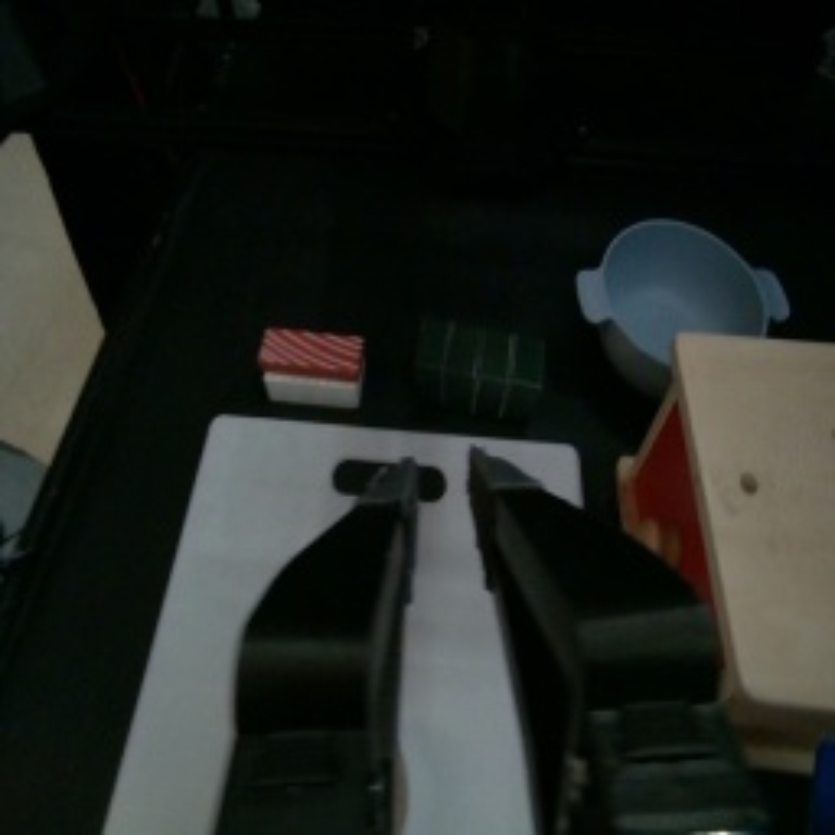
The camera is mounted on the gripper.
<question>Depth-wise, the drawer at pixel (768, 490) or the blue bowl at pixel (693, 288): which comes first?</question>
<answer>the drawer</answer>
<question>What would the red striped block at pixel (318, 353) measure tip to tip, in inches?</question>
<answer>3.0 inches</answer>
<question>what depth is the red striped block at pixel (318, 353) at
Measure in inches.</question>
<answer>14.7 inches</answer>
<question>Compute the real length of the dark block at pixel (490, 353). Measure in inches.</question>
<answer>3.5 inches</answer>
